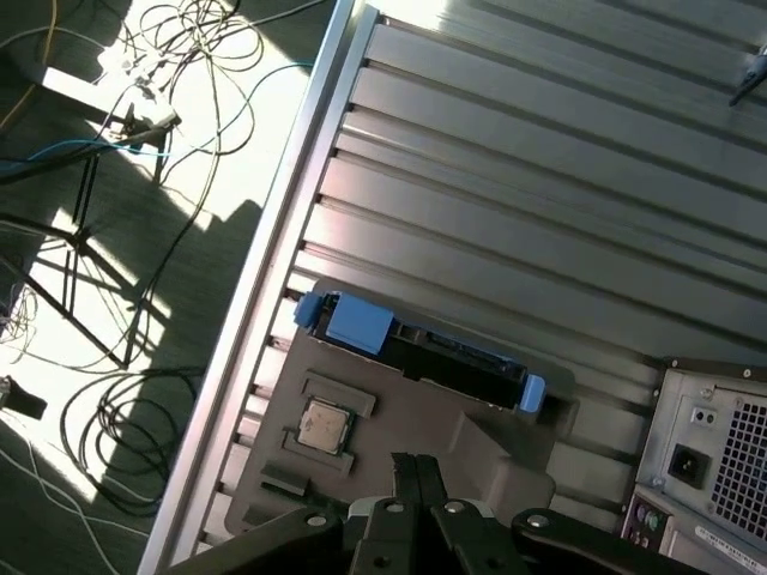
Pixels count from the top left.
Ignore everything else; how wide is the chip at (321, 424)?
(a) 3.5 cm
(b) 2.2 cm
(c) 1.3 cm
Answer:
(a) 3.5 cm
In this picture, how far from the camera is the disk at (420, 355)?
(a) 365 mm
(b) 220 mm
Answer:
(b) 220 mm
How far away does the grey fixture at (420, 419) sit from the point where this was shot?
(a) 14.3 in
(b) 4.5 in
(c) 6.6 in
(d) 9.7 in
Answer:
(a) 14.3 in
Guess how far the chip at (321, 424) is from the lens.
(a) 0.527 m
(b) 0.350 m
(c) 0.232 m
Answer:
(b) 0.350 m
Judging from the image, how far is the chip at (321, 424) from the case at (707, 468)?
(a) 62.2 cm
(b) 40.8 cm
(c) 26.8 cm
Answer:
(c) 26.8 cm
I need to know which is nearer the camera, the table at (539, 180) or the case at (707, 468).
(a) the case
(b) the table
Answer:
(a) the case
